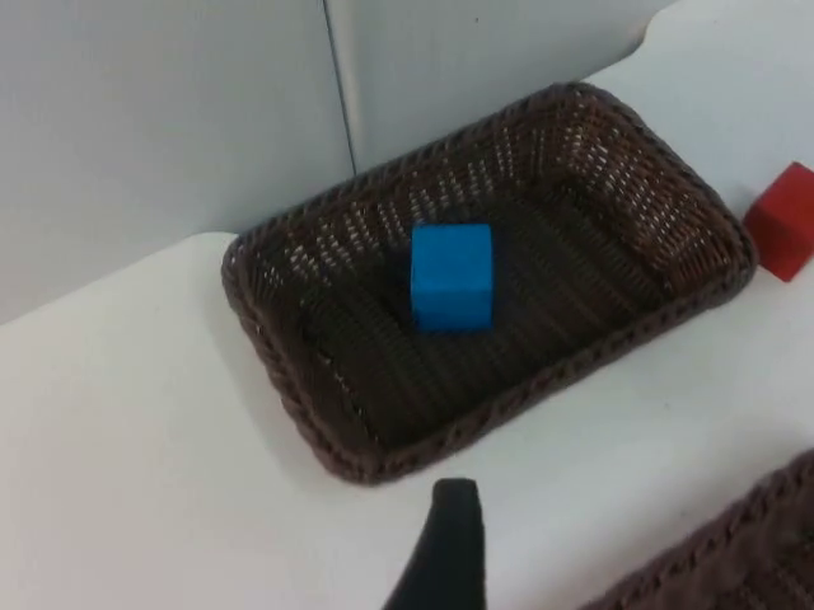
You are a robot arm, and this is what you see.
In the real world, how wide is the blue cube located at column 450, row 280, in mm?
Probably around 49 mm.
distance camera the blue cube located at column 450, row 280
Measure in mm.
Close to 466 mm.
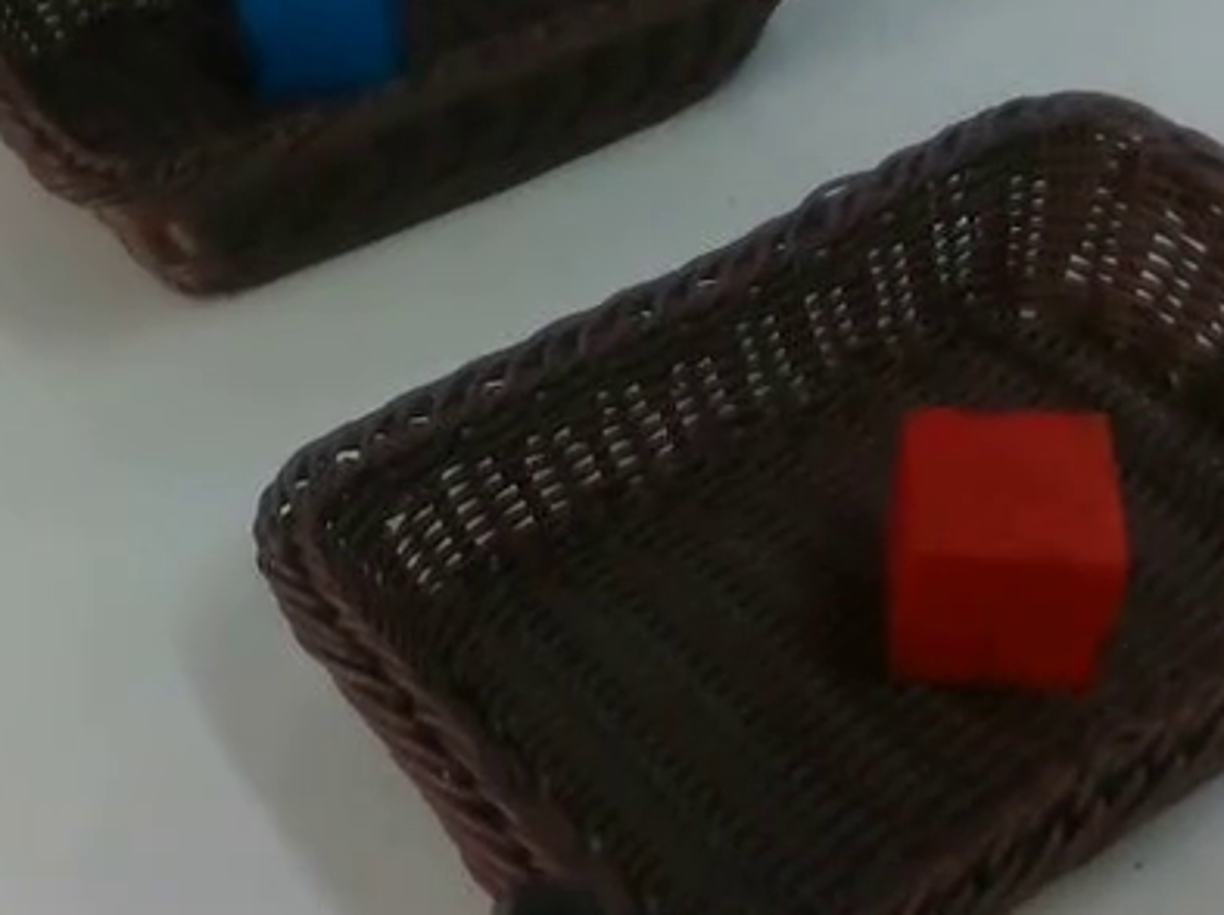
In the real world, how wide is the red cube located at column 1004, row 499, in mm?
Probably around 53 mm.
distance camera the red cube located at column 1004, row 499
Measure in mm.
Close to 455 mm.
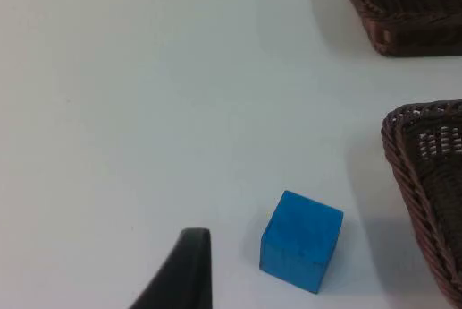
distance camera the blue cube located at column 299, row 238
Measure in mm.
Close to 403 mm.
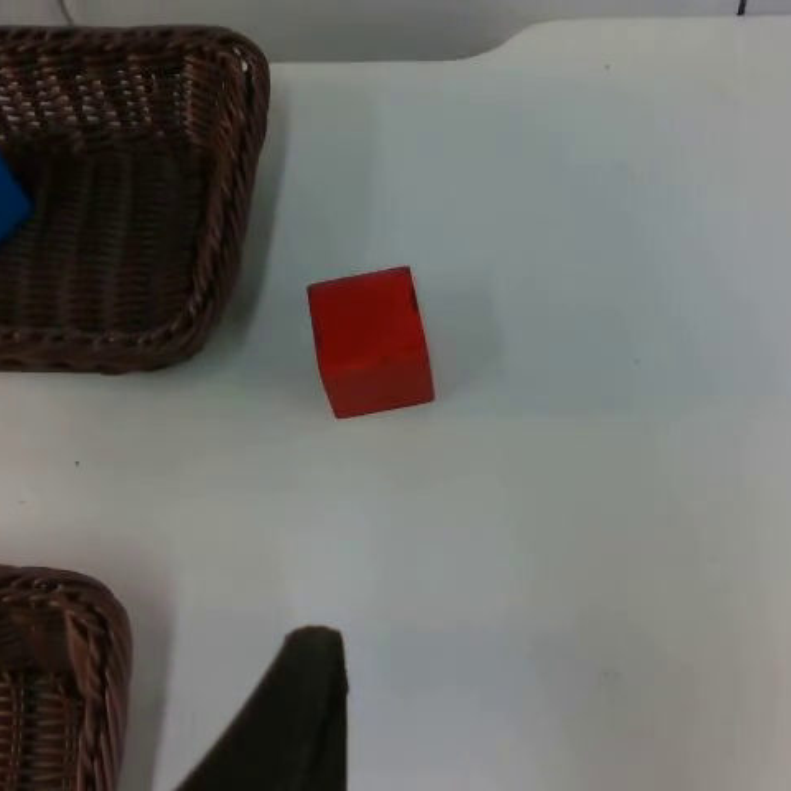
distance camera the red cube located at column 369, row 341
Measure in mm.
Close to 448 mm.
